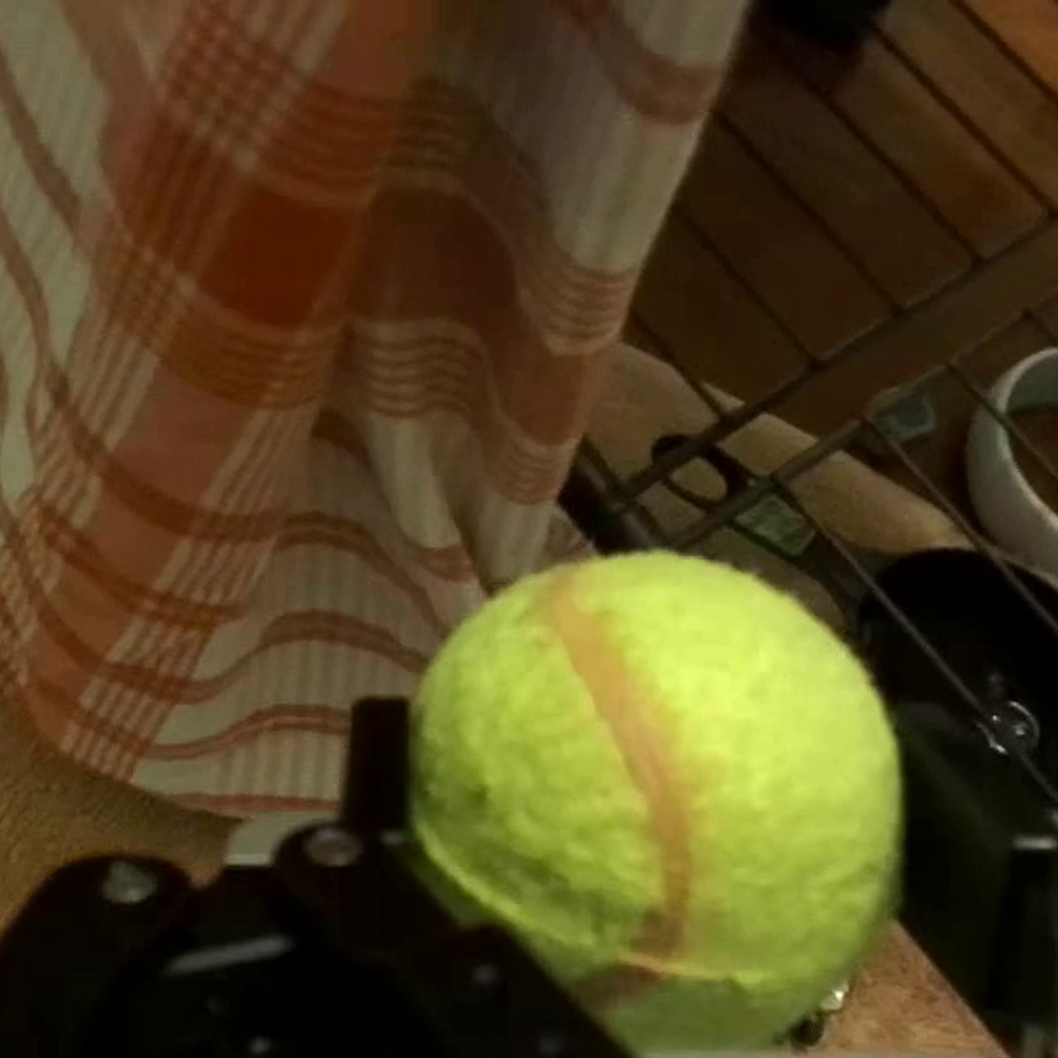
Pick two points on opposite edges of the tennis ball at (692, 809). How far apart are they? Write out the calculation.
Physical size ≈ 6.0 cm
Edges: (456, 628), (868, 945)
Size in the image = √((868 - 456)² + (945 - 628)²) = 520 px
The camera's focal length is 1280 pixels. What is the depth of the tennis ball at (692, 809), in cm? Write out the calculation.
Depth = focal length · physical size / size in the image = 1280 · 6.0 / 520 = 14.8 cm
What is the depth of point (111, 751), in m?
0.329
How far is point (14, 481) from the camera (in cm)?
29.0
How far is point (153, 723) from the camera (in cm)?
31.1
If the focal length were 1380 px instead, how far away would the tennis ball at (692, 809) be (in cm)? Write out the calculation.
Depth = focal length · physical size / size in the image = 1380 · 6.0 / 520 = 15.9 cm
